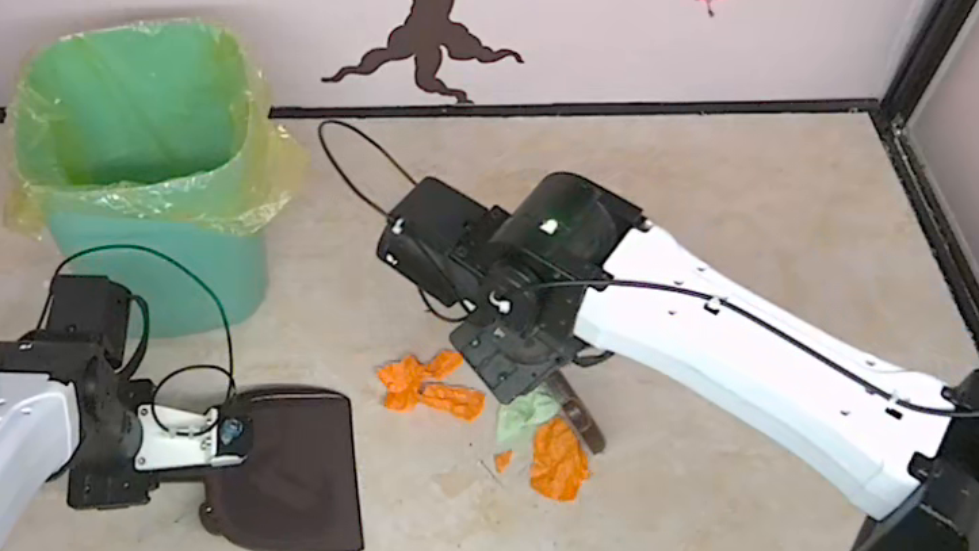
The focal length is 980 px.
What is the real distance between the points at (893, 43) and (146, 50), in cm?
90.9
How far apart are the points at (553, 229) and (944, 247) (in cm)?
84.5
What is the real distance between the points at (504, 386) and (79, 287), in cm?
32.1
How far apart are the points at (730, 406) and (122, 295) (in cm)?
45.7
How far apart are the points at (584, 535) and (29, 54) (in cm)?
68.2
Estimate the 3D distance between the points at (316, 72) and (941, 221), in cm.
78.6
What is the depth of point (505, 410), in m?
0.957
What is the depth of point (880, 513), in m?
0.482
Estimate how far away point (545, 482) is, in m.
0.918
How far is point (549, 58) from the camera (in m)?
1.225
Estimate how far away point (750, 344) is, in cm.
49.6
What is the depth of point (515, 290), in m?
0.527
